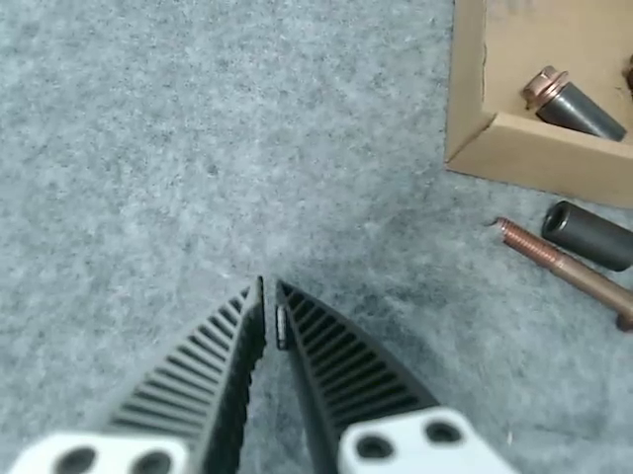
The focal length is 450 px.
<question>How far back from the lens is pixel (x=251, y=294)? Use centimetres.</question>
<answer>11.9 cm</answer>
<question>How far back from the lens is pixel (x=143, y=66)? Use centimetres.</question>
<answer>18.5 cm</answer>
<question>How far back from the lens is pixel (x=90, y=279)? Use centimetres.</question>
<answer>15.3 cm</answer>
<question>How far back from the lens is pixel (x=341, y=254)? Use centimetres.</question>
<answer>16.7 cm</answer>
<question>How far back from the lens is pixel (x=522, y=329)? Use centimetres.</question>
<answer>16.3 cm</answer>
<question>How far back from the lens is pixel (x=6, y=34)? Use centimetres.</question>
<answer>18.4 cm</answer>
